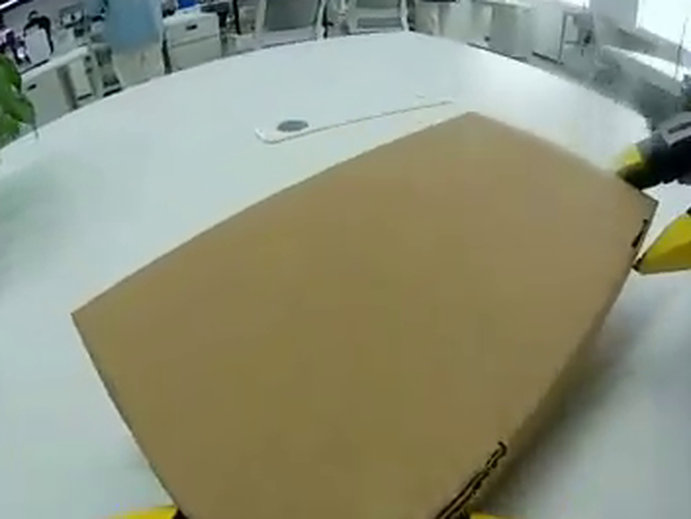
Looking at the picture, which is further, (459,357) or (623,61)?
(623,61)

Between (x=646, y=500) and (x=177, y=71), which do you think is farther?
(x=177, y=71)

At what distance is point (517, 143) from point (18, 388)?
385 millimetres

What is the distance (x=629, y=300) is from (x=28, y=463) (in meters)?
0.447

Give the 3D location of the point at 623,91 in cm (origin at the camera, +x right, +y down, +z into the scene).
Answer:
(147.1, -96.4, 171.3)

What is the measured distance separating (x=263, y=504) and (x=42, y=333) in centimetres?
28.3

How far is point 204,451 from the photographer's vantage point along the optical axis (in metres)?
0.098

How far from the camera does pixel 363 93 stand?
0.617 meters

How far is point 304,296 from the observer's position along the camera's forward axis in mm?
140

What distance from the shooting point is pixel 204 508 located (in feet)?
0.284

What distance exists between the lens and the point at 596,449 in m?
0.185

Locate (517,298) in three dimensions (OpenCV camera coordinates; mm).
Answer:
(62, 13, 140)

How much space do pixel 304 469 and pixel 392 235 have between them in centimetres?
9.8

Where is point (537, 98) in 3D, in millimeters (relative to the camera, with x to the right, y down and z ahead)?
(337, -296, 640)

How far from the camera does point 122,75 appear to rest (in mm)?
2213

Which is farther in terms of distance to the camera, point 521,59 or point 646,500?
point 521,59

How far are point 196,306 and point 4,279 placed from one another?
351mm

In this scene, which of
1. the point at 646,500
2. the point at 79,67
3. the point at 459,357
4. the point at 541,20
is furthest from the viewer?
the point at 541,20

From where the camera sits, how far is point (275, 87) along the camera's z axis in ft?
2.187

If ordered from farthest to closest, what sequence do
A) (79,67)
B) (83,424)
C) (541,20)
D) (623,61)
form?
(541,20) > (79,67) > (623,61) > (83,424)

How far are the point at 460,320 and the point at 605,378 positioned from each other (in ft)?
0.542

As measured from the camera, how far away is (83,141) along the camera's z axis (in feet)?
1.923

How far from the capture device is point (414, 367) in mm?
119
